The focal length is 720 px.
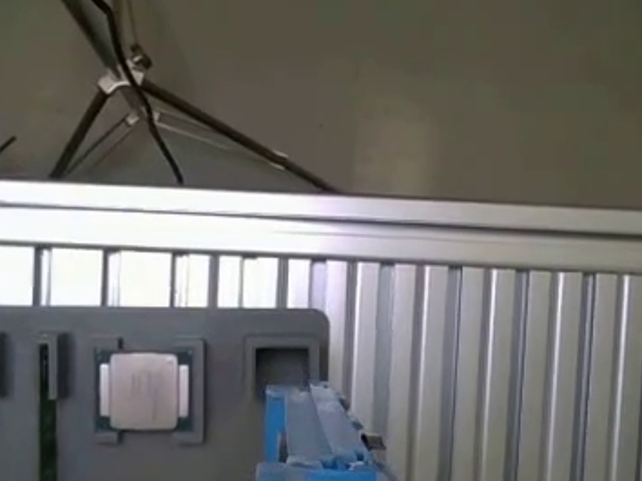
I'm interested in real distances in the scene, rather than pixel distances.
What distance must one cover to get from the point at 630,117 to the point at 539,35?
0.214m

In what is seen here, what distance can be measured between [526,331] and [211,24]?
97.4 centimetres

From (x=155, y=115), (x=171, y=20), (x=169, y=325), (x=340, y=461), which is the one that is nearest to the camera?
(x=340, y=461)

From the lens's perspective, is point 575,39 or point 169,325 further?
point 575,39

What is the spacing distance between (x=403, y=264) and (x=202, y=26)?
3.081ft

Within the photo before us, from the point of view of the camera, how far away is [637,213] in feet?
1.479

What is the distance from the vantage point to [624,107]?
1340 mm

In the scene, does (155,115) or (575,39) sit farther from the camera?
(575,39)

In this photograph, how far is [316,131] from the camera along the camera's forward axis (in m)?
1.257

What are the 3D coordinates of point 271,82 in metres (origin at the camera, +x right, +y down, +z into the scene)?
(-0.087, -0.265, 1.257)

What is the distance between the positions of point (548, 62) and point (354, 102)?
35.3cm

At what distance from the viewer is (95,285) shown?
403mm

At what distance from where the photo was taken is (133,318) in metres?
0.396

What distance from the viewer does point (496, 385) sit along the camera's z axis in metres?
0.428

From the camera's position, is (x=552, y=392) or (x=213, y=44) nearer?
(x=552, y=392)

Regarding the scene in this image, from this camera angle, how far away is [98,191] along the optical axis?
16.17 inches

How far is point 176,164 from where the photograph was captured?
1192 mm

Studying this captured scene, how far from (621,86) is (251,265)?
3.676ft

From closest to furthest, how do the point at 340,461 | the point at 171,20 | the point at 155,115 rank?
the point at 340,461
the point at 155,115
the point at 171,20

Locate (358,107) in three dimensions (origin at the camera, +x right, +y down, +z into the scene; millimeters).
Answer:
(61, -223, 1274)

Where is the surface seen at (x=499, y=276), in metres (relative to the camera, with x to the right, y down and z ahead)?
(0.106, 0.022, 0.439)

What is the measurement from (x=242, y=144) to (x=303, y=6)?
295 millimetres

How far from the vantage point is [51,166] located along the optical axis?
1.177 meters
